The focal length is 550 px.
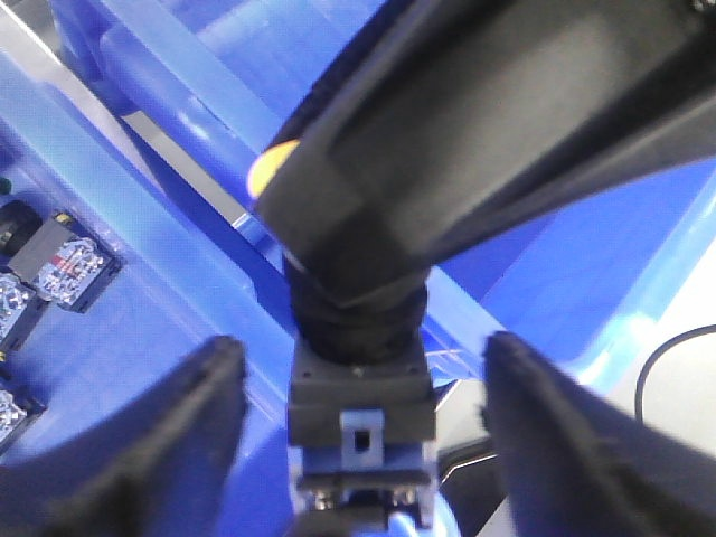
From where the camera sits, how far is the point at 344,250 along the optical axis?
0.099 m

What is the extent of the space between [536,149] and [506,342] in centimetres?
3.9

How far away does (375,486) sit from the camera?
0.392 ft

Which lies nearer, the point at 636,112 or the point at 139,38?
the point at 636,112

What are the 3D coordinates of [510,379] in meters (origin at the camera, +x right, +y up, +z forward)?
(0.028, -0.025, 0.102)

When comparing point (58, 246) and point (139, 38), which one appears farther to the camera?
point (58, 246)

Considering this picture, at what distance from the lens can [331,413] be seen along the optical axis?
0.115 metres

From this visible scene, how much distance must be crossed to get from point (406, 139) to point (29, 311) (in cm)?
27.7

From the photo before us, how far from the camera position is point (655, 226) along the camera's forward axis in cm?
23.5

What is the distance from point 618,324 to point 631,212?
0.096m

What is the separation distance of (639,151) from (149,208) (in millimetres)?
167

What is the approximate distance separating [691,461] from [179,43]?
195 millimetres

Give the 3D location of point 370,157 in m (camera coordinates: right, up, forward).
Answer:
(0.002, 0.015, 0.094)

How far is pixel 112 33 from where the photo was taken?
0.686 ft

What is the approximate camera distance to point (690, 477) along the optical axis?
0.229 feet

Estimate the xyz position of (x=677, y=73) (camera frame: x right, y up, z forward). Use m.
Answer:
(0.044, 0.024, 0.076)

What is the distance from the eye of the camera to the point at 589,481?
0.259 ft

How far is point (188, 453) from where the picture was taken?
0.291 ft

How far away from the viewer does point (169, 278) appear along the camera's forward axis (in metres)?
0.196

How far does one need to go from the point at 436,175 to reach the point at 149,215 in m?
0.141

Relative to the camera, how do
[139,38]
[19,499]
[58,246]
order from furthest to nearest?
[58,246]
[139,38]
[19,499]

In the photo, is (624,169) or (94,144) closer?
(624,169)

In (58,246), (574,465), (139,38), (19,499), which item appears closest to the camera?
(19,499)
